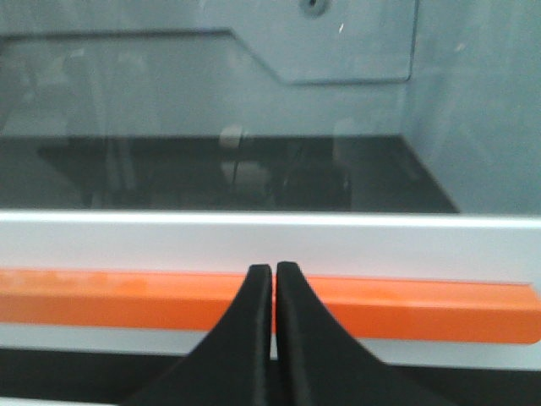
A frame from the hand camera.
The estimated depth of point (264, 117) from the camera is 948mm.
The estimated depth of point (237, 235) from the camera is 233mm.
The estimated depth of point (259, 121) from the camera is 953mm.
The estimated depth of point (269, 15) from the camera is 853mm.
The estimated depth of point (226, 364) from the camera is 70mm.
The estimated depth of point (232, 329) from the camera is 82mm.
